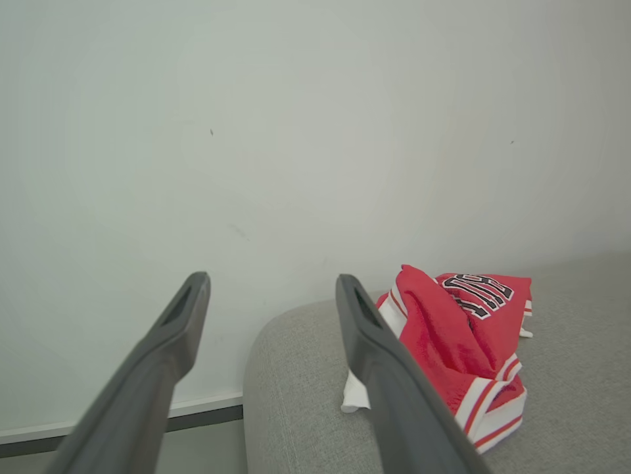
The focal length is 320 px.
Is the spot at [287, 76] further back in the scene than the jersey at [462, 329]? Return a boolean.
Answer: true
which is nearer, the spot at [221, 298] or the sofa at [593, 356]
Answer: the sofa at [593, 356]
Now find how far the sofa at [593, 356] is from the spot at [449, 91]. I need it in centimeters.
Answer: about 46.2 cm
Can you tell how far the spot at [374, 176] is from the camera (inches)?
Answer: about 23.7 in
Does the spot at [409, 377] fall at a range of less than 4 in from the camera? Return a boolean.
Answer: true
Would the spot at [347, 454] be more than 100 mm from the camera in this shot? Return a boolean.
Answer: true
